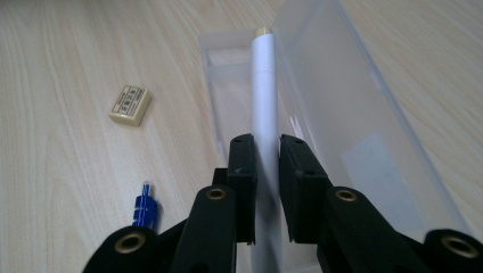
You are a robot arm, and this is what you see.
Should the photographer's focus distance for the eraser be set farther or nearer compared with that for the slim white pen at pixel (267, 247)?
Farther
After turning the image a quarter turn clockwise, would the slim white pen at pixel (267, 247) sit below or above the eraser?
Below
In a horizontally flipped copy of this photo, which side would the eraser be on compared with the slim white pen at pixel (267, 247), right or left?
Right
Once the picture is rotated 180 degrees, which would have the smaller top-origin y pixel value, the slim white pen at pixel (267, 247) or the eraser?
The slim white pen
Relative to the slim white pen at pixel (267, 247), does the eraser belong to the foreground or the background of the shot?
The background
